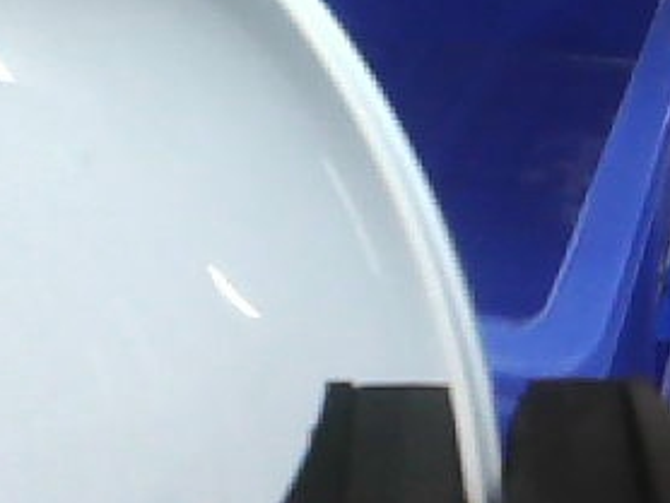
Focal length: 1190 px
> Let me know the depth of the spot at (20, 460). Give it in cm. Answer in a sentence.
The depth is 17.0 centimeters.
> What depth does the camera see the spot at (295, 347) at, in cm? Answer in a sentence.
It's about 15.2 centimeters away.
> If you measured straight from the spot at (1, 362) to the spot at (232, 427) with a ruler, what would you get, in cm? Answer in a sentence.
That's roughly 3.5 centimeters.
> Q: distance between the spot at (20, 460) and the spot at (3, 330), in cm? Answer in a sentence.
I get 1.8 centimeters.
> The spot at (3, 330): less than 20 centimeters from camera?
yes
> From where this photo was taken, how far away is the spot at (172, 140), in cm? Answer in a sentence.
That's 15.8 centimeters.
